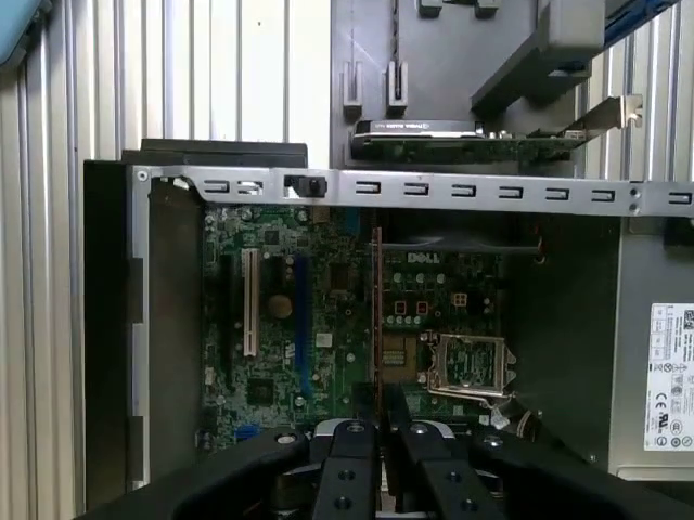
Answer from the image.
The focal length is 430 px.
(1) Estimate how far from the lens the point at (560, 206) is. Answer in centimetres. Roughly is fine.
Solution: 20 cm
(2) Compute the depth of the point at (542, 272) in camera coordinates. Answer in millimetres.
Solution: 297 mm
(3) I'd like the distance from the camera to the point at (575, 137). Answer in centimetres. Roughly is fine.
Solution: 29 cm
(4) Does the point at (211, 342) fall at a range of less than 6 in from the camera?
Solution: no
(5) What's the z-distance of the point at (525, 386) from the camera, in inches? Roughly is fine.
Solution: 13 in
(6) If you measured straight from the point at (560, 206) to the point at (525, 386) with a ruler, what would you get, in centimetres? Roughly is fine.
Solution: 17 cm
